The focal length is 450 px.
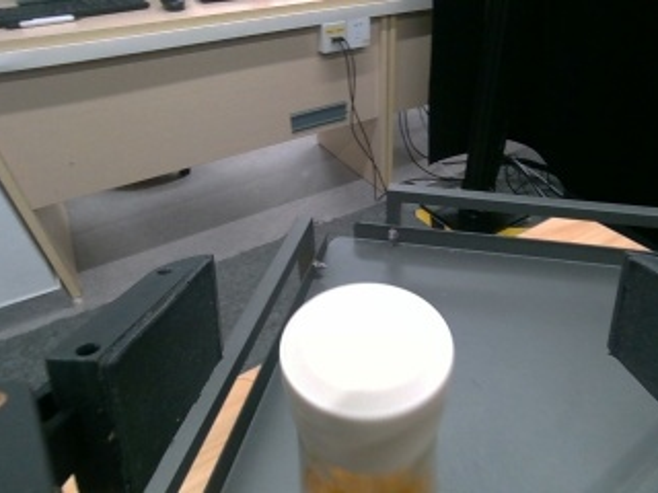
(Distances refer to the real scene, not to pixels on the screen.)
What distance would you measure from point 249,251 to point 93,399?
174.5 cm

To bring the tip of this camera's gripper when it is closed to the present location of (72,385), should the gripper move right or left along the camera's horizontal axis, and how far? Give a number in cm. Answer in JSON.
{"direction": "left", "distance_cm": 5.4}

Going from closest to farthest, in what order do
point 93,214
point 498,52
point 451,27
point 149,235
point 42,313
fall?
point 498,52, point 451,27, point 42,313, point 149,235, point 93,214

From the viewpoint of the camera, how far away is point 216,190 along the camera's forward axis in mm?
2213

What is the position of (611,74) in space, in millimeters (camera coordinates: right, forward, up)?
(667, 995, 406)

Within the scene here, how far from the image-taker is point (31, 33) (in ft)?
4.388

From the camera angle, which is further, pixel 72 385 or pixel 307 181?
pixel 307 181

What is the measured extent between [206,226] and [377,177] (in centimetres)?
79.2

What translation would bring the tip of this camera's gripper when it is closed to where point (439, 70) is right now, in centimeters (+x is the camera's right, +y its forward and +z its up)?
(31.2, 120.1, 53.4)

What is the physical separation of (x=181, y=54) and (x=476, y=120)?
0.918 meters

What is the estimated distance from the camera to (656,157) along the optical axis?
2.946 ft

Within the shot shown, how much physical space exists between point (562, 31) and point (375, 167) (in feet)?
3.385

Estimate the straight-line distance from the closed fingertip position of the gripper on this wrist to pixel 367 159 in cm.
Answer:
202.6

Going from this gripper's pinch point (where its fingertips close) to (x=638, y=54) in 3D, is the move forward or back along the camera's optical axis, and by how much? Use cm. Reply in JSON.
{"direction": "forward", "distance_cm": 79.8}

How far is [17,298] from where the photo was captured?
5.180 feet

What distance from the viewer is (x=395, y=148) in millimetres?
2225

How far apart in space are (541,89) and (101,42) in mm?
1261

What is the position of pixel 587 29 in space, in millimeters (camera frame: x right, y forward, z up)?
(632, 1039, 532)

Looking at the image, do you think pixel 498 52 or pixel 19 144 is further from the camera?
pixel 19 144

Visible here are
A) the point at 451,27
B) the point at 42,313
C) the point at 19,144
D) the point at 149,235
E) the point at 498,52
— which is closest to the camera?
the point at 498,52

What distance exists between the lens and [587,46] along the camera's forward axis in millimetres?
1050

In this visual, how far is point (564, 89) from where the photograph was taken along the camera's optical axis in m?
1.165

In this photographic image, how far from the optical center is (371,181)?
2144 millimetres

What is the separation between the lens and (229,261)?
1.743m

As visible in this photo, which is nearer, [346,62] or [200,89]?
[200,89]

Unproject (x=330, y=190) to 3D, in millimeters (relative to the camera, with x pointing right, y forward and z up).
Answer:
(9, 2141, 269)

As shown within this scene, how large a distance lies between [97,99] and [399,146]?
1.361 m
